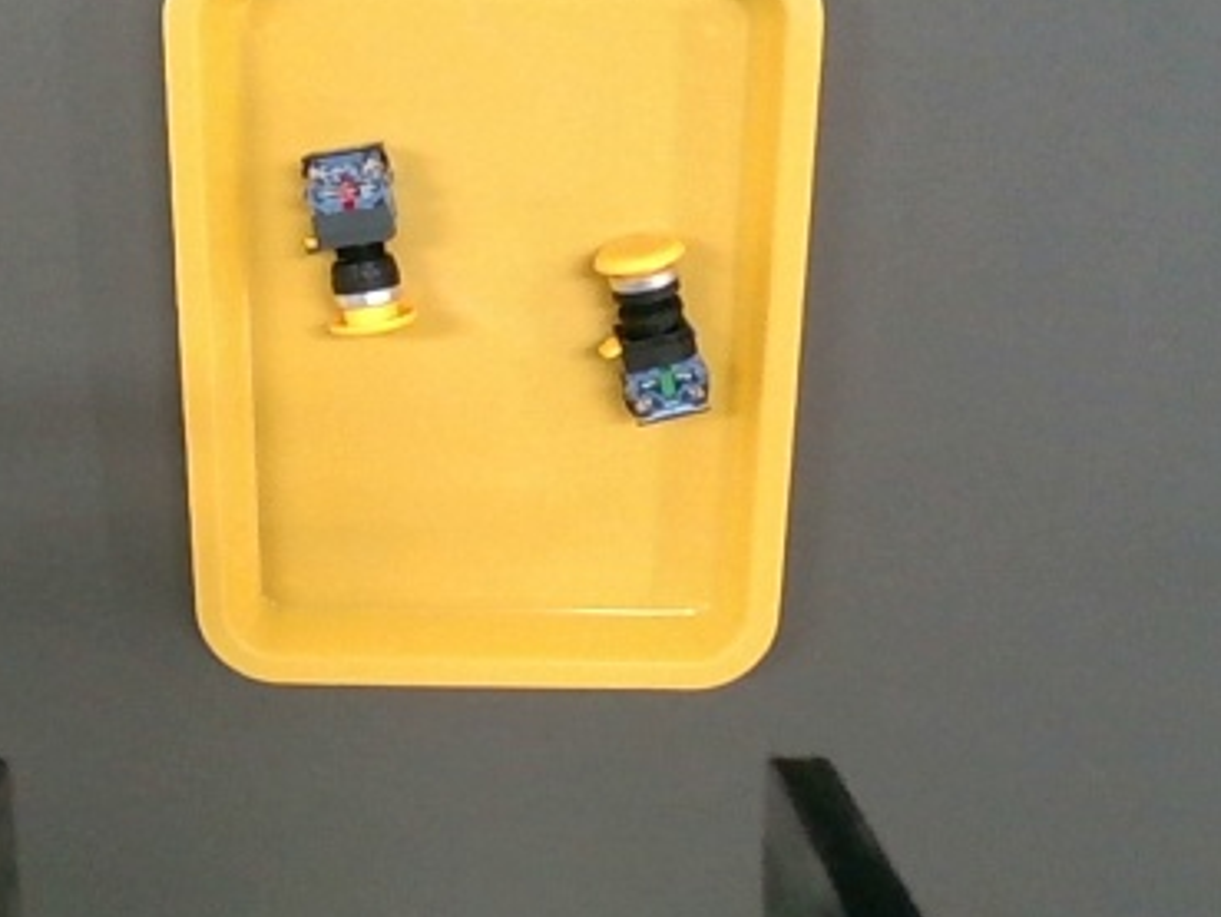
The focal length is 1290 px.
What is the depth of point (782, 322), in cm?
54.2
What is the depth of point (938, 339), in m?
0.569
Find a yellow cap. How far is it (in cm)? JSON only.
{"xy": [633, 256], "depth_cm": 53.2}
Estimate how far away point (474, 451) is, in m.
0.589
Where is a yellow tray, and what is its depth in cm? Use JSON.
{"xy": [428, 504], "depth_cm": 59.7}
